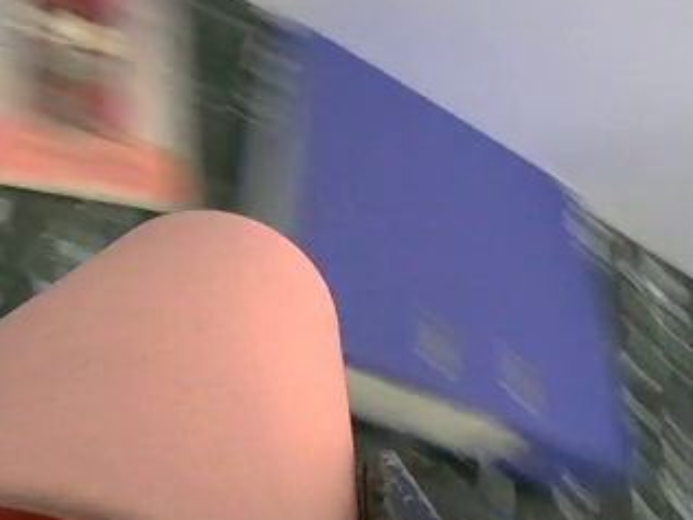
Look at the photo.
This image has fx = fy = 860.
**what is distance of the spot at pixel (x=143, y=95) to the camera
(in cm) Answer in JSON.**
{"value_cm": 56}

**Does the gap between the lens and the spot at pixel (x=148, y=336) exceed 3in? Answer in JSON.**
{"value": true}

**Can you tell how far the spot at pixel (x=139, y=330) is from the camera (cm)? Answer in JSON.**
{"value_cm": 11}

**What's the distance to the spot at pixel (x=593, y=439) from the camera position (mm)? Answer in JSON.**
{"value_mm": 625}

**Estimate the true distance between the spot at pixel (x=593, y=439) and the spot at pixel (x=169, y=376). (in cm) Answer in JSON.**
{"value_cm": 57}

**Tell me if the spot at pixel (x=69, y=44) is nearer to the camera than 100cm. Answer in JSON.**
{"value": true}

